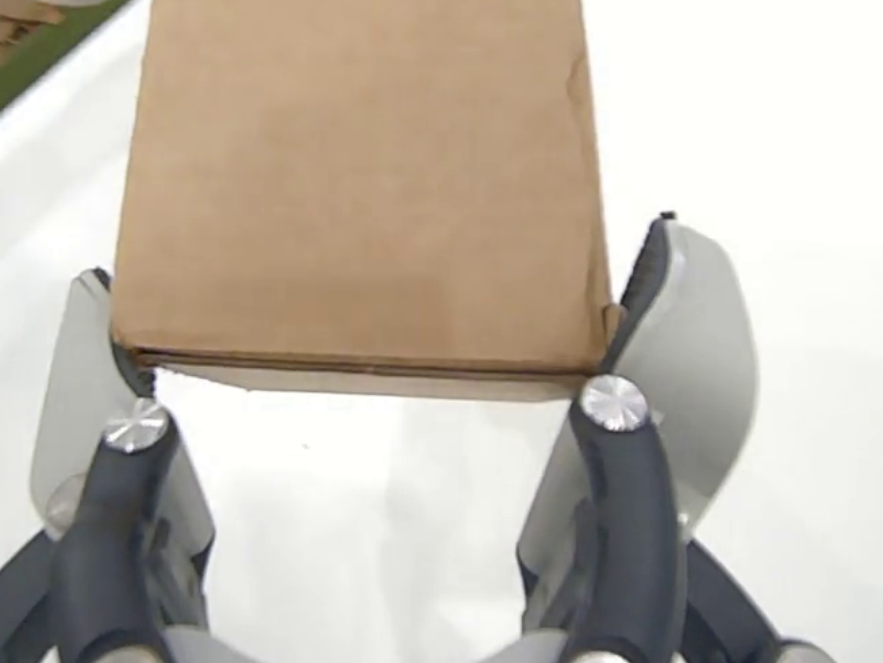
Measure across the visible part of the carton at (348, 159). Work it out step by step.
Real size ~ 7.7 cm
Edges: (129, 159), (598, 159)
Apparent size = 598 - 129 = 469 px
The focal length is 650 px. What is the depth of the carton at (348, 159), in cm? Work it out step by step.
Depth = focal length * real size / apparent size = 650 * 7.7 / 469 = 10.7 cm
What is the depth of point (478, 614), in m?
0.244
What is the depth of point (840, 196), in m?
0.273
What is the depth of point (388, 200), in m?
0.101
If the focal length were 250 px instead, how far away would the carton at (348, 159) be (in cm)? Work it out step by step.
Depth = focal length * real size / apparent size = 250 * 7.7 / 469 = 4.1 cm
